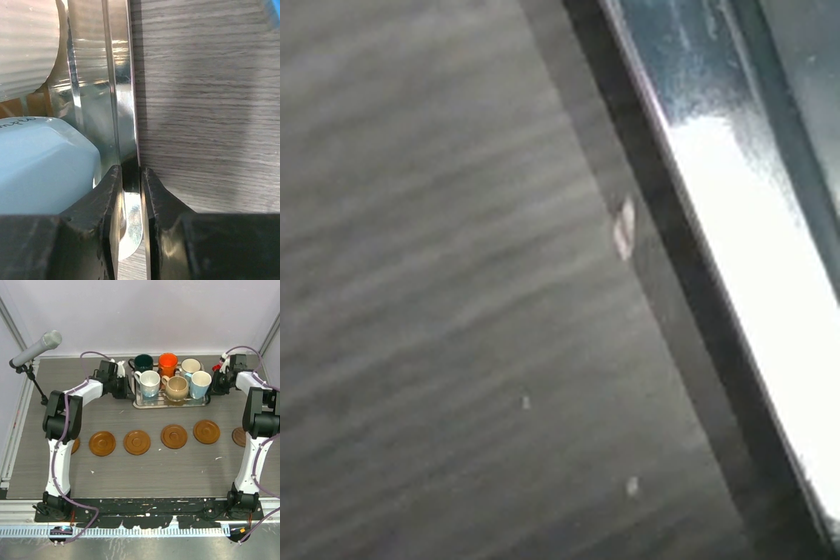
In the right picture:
Input: Find the depth of pixel 558,407. [m]
Output: Approx. 0.136 metres.
Input: Depth of pixel 572,378 from the viewer? [m]
Output: Approx. 0.136 metres.
Input: For this image, determine the depth of pixel 353,332. [m]
Output: Approx. 0.130 metres.
